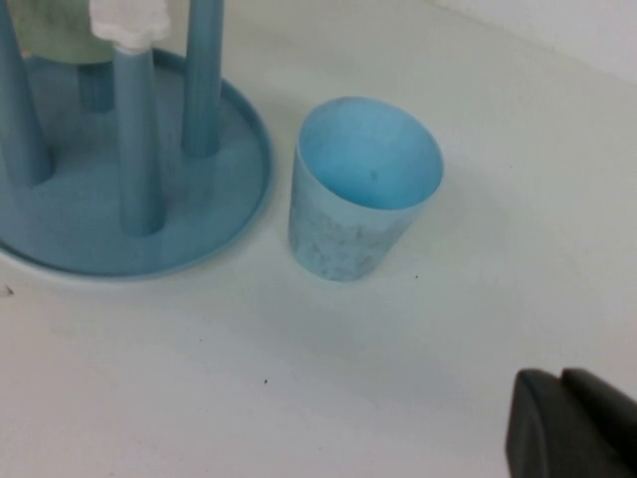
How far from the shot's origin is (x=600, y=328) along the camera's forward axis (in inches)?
15.32

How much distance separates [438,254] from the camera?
1.288 ft

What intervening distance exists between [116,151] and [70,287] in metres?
0.099

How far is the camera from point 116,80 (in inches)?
10.17

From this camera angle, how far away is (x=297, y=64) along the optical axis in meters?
0.471

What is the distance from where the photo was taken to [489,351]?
360mm

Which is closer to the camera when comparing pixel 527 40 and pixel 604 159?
pixel 604 159

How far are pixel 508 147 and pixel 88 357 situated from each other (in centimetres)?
33.6

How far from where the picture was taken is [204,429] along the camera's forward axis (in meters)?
0.298

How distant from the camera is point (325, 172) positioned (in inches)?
13.71

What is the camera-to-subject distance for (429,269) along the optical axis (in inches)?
15.13

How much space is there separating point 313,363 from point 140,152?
0.465 ft

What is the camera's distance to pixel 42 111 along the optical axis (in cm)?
38.3

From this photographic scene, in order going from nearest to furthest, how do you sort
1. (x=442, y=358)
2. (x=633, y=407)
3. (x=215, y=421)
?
(x=633, y=407)
(x=215, y=421)
(x=442, y=358)

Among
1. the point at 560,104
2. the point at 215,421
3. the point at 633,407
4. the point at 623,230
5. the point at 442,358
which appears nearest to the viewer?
the point at 633,407

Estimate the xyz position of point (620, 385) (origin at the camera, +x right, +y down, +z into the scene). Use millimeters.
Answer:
(183, 81, 368)

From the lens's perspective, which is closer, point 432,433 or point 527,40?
point 432,433

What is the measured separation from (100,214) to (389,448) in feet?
0.680

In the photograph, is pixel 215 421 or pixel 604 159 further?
pixel 604 159

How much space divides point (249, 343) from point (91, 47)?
0.181 meters

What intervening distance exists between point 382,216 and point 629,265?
23.4 centimetres

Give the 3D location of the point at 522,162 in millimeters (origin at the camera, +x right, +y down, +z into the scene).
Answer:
(156, -68, 462)

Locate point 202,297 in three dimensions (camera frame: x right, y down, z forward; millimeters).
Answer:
(-64, 25, 337)
